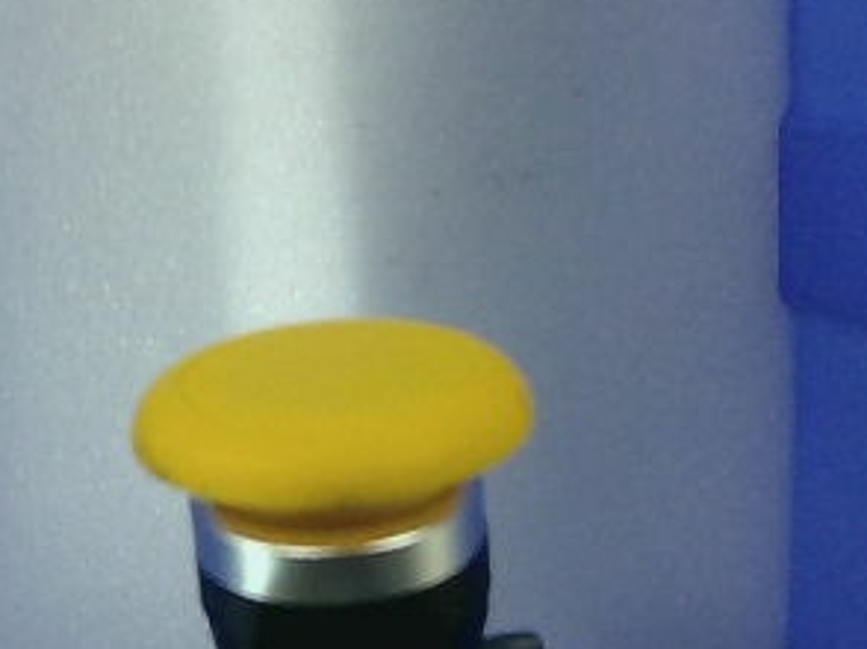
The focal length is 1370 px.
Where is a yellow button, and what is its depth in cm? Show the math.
Pixel: (325, 426)
Edge pixels: (134, 442), (533, 408)
Apparent size = √((533 − 134)² + (442 − 408)²) = 400 px
True size ≈ 4.2 cm
Depth = focal length × true size ÷ apparent size = 1370 × 4.2 ÷ 400 = 14.4 cm
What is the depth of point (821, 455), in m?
0.240
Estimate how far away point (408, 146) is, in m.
0.238
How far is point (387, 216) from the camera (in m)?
0.240
